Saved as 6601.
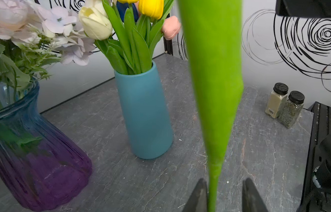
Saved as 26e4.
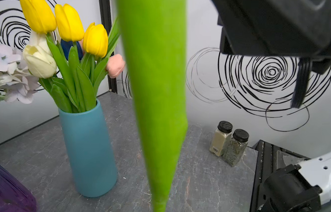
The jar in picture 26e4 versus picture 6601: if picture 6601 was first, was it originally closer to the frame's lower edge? no
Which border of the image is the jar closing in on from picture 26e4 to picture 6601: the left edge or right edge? right edge
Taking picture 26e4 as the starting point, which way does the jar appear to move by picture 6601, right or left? right
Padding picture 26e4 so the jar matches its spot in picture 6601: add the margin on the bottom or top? bottom
